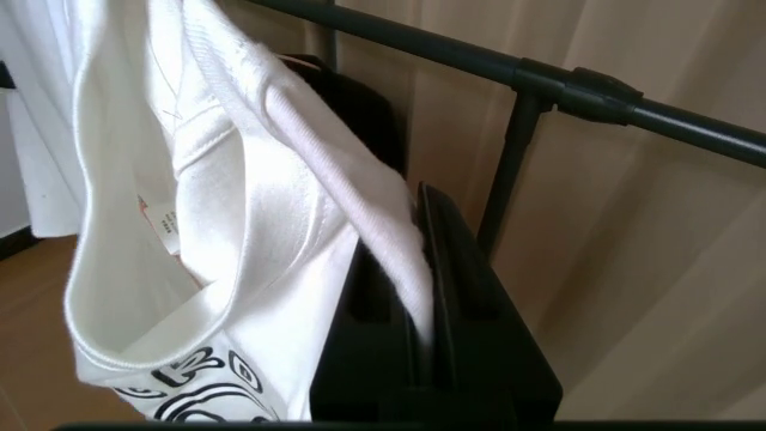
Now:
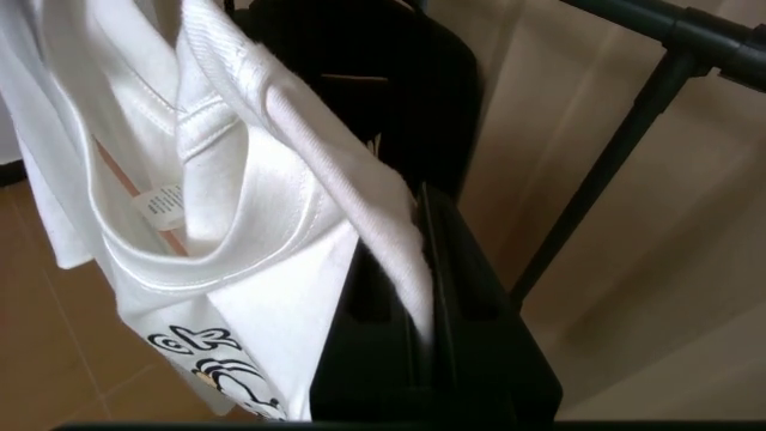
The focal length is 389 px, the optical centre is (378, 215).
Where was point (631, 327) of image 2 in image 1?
[579, 327]
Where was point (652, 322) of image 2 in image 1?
[595, 319]
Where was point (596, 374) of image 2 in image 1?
[562, 377]
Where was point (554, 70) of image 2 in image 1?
[458, 106]
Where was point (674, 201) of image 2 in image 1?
[582, 207]
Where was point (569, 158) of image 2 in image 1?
[489, 181]
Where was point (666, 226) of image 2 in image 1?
[582, 231]
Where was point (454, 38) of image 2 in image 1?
[367, 89]
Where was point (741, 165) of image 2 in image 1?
[624, 170]
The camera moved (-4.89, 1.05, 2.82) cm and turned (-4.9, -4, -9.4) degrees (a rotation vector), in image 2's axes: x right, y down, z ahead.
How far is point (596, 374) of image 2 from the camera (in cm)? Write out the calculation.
Match in image 1: (562, 377)
Lens distortion: small
With the camera's turn undone = (562, 377) rotated by (4.9, 4, 9.4) degrees = (562, 374)
Parallax in x = 562 − 596 = -34 px
Pixels from centre = 562 − 378 = 184 px
Depth = (focal length × move right − pixels from centre × move ahead) ÷ parallax = (389 × (-4.89) − 184 × 2.82) ÷ (-34) = (-1902.21 − 518.88) ÷ (-34) = -2421.09 ÷ (-34) = 71.2 cm
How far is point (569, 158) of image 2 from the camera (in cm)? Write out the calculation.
Match in image 1: (489, 181)
Lens distortion: small
With the camera's turn undone = (489, 181) rotated by (4.9, 4, 9.4) degrees = (527, 168)
Parallax in x = 527 − 569 = -42 px
Pixels from centre = 527 − 378 = 149 px
Depth = (focal length × move right − pixels from centre × move ahead) ÷ parallax = (389 × (-4.89) − 149 × 2.82) ÷ (-42) = (-1902.21 − 420.18) ÷ (-42) = -2322.39 ÷ (-42) = 55.3 cm
